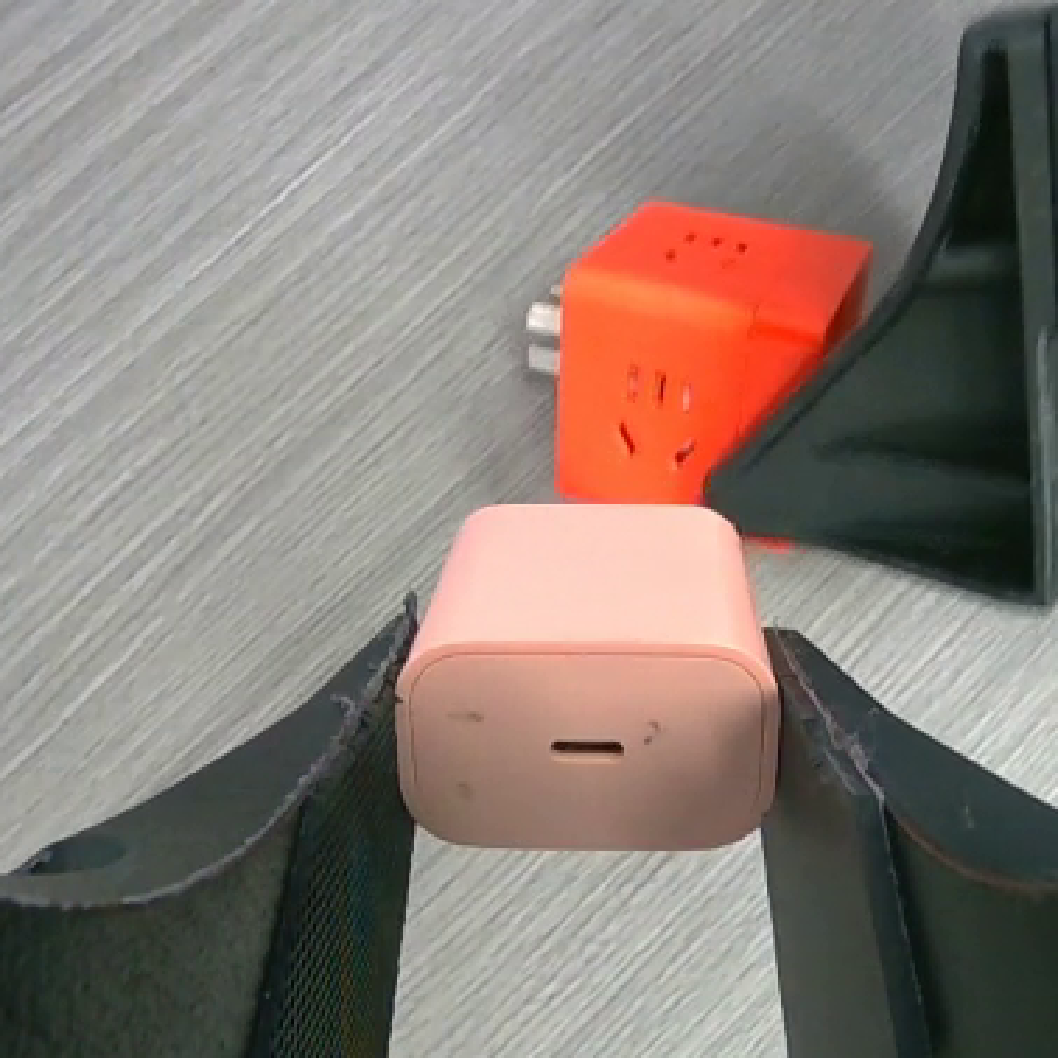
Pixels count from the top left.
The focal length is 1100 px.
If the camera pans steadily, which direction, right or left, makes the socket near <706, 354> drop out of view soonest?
Left
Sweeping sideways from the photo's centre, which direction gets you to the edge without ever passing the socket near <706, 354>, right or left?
Left
